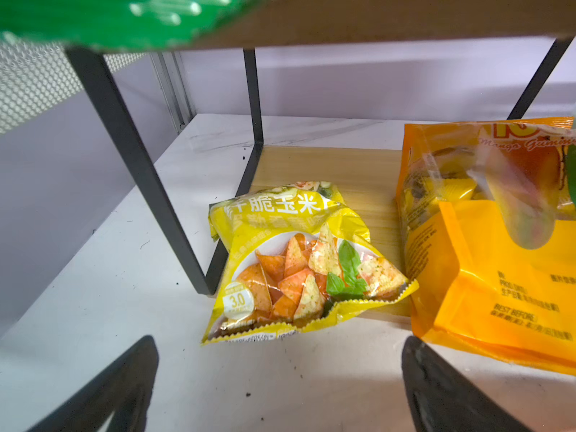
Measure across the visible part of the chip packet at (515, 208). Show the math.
True span ≈ 15.1 cm
Endpoints: (515, 121), (515, 363)
Apparent span = 363 − 121 = 242 px
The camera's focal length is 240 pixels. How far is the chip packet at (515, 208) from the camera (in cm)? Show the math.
Depth = focal length × true span ÷ apparent span = 240 × 15.1 ÷ 242 = 15.0 cm
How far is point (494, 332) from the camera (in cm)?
11.5
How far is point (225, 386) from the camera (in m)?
0.156
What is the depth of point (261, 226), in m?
0.153
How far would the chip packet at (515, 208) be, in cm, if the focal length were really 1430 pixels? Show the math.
Depth = focal length × true span ÷ apparent span = 1430 × 15.1 ÷ 242 = 89.2 cm
